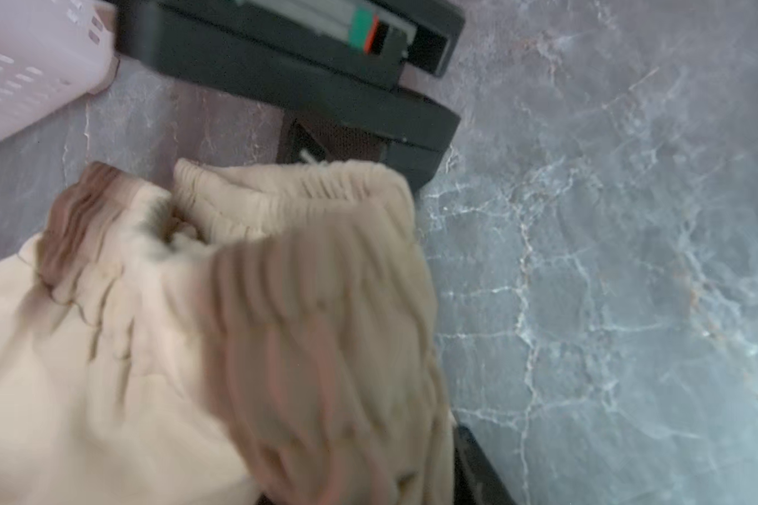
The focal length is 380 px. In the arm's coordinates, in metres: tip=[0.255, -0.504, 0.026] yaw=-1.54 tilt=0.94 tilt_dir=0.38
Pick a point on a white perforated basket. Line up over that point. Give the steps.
White perforated basket: at (41, 36)
Where the gripper would land: (400, 448)
Gap right in the picture: about -0.184 m
Gap up in the picture: about 0.185 m
Picture right, in the arm's axes = (cos(yaw), sin(yaw)) = (cos(-1.54), sin(-1.54)) = (0.031, -1.000)
Picture up, in the arm's axes = (-sin(yaw), cos(yaw)) = (1.000, 0.031)
Move = gap right * picture right + gap up * picture up = -0.184 * (0.031, -1.000) + 0.185 * (1.000, 0.031) = (0.179, 0.190) m
Goal = tip + move = (0.255, -0.504) + (0.179, 0.190) = (0.434, -0.314) m
Distance to move = sqrt(0.179^2 + 0.190^2) = 0.261 m
Already lined up (within 0.02 m)? 0.261 >= 0.02, so no
